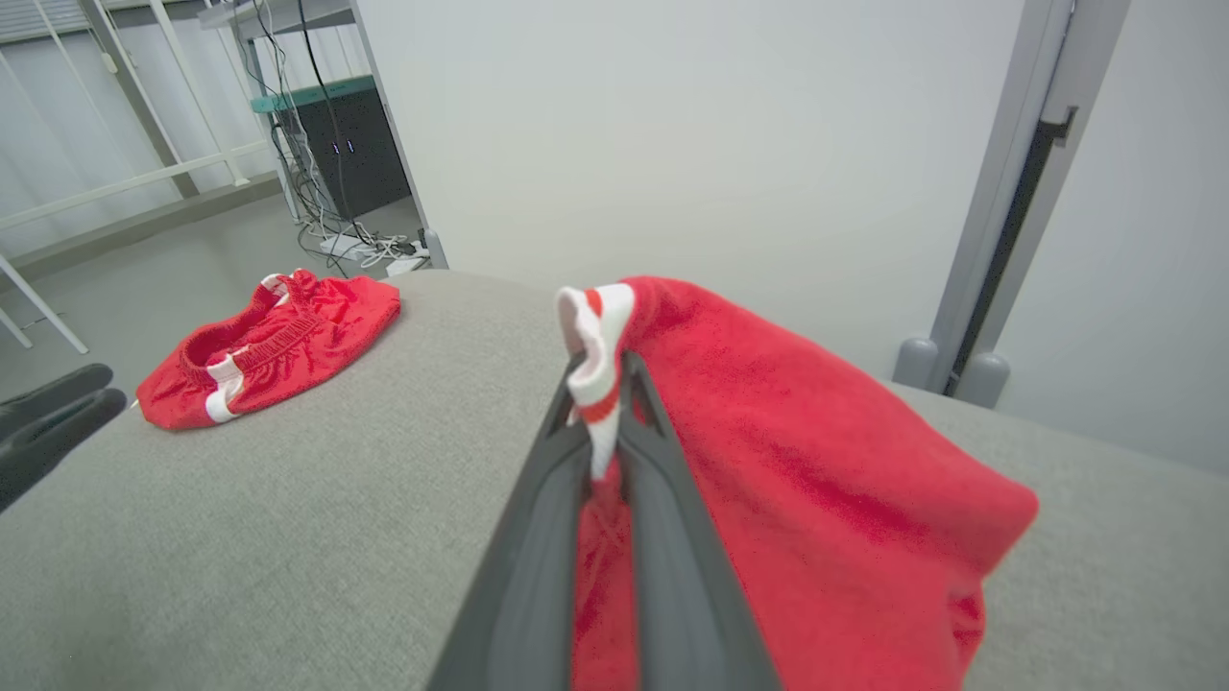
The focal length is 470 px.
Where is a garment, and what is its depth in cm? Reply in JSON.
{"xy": [253, 358], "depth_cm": 37.7}
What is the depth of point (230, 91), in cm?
205.5
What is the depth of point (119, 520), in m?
0.294
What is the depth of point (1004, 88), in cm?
40.3
